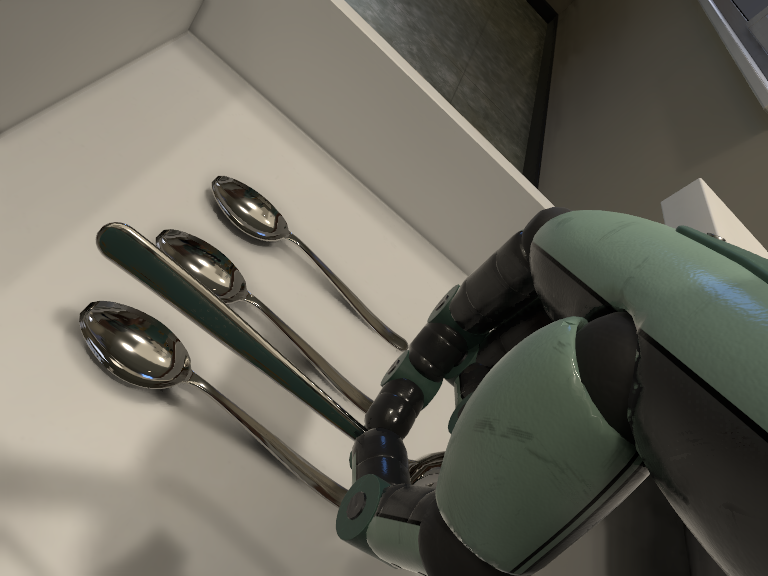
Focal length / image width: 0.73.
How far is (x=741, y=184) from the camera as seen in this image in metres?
1.360

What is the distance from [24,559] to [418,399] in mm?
133

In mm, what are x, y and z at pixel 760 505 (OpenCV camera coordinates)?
(35, 20, 52)

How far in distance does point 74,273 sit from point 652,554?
1.278 feet

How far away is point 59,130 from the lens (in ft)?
0.834

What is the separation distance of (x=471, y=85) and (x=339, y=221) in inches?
103.74

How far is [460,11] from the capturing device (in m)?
3.231

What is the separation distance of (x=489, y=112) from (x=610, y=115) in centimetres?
62.9

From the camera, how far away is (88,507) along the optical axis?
189 millimetres

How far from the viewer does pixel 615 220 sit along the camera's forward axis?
9.7cm

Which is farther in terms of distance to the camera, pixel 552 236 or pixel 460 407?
pixel 460 407

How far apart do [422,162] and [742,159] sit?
4.576 feet

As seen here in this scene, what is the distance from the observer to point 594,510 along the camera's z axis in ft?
0.254

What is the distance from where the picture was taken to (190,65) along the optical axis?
1.091 ft

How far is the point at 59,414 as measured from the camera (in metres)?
0.197

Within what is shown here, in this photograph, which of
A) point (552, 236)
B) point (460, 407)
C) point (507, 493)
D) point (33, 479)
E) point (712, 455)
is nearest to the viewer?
point (712, 455)

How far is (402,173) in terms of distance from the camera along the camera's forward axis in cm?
36.9

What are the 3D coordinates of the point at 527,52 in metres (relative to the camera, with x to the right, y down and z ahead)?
(0.934, -1.533, 3.689)

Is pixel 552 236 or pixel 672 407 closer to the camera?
pixel 672 407

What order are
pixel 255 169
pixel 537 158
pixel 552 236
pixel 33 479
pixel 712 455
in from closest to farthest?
pixel 712 455 → pixel 552 236 → pixel 33 479 → pixel 255 169 → pixel 537 158

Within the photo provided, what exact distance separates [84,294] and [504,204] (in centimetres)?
24.7

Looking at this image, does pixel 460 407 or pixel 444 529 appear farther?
pixel 460 407

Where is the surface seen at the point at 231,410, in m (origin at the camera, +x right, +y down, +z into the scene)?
(-0.061, 0.049, 0.226)
